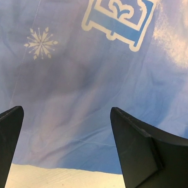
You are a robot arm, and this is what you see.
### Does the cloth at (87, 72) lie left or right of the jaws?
Right, I think.

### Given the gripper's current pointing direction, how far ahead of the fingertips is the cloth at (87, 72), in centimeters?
5.9 cm in the pointing direction.

